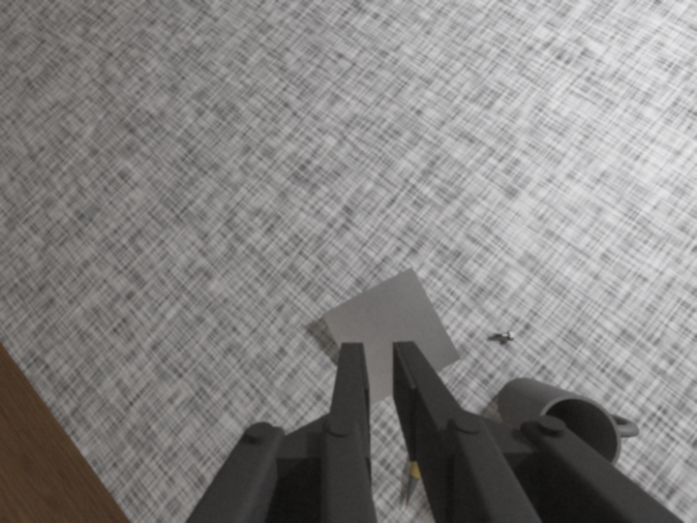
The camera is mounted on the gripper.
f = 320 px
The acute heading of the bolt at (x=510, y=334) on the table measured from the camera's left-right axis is 1 degree.
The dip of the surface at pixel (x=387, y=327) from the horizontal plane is 11 degrees.
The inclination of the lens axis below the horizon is 76 degrees.
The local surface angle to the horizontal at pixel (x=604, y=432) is 90 degrees.
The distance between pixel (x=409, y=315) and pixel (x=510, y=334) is 0.118 m.
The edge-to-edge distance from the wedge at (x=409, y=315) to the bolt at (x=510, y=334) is 0.045 m.
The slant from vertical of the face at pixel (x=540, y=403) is 1 degree.
